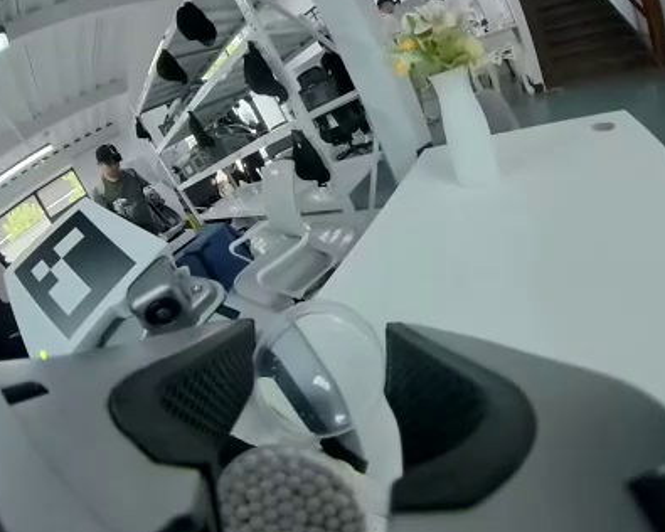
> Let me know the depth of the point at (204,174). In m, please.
The camera's distance to the point at (204,174) comes out to 1.65 m.
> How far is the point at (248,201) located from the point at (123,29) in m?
The 3D distance between the point at (248,201) and the point at (123,29) comes to 2.29 m.
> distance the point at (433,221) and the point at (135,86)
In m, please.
distance from the point at (433,221) to the point at (135,86) is roughly 4.11 m
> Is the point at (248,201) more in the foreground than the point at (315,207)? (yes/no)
no
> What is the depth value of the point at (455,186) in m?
The camera is separated from the point at (455,186) by 0.50 m.
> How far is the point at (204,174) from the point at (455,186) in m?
The point at (204,174) and the point at (455,186) sit about 1.75 m from each other.
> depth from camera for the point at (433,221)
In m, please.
The point at (433,221) lies at roughly 0.45 m from the camera.
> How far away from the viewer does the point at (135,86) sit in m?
From the viewpoint of this photo, the point at (135,86) is 2.31 m away.
